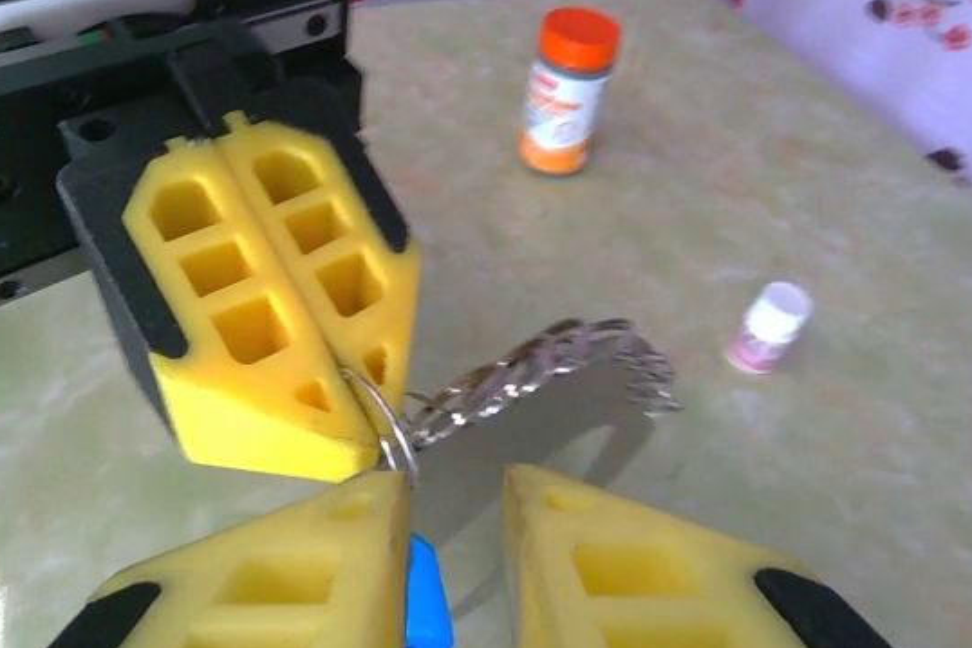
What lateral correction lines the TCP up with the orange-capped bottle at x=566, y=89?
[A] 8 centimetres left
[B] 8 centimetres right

B

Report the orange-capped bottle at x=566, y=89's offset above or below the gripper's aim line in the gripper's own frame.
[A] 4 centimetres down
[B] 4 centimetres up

A

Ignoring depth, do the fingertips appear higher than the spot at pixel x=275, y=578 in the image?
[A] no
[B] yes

B

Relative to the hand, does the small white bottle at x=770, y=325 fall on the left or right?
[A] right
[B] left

A

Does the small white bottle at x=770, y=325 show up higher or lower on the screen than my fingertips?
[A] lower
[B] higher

B

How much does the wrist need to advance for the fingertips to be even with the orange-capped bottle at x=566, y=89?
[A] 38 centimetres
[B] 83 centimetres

A

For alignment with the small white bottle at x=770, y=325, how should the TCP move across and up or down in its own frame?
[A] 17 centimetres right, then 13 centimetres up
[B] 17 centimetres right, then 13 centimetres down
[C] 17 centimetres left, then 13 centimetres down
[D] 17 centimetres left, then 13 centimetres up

B

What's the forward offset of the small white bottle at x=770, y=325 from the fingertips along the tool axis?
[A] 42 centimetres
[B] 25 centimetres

B

